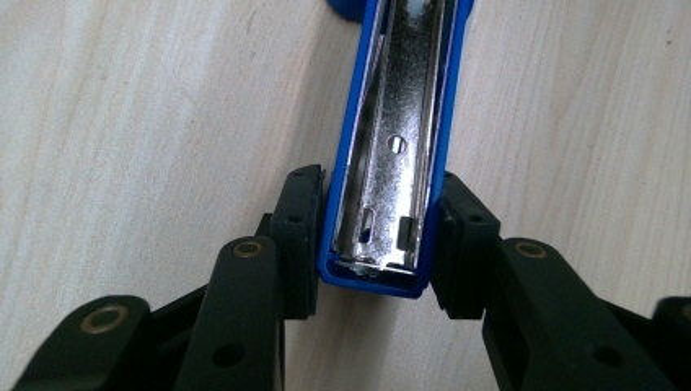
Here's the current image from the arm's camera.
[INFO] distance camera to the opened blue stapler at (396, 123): 85 mm
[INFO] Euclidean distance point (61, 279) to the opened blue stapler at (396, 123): 104 mm
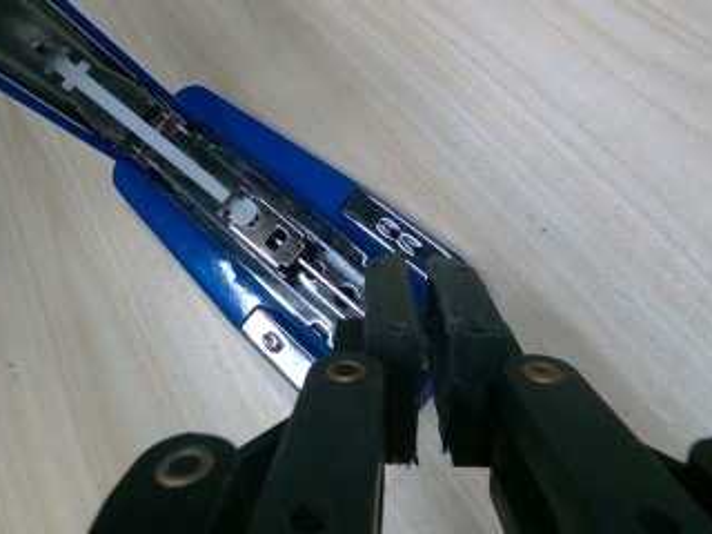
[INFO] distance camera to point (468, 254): 139 mm
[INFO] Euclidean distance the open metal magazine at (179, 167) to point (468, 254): 88 mm
